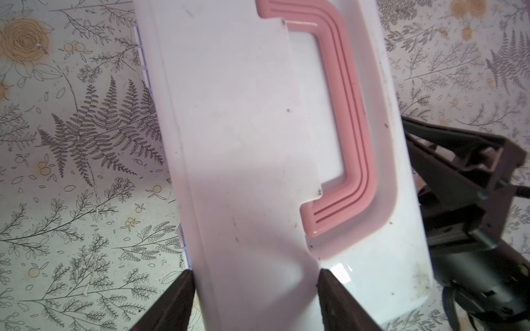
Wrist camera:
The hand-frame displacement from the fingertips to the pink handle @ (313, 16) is 3cm to the right, 11cm up and 7cm forward.
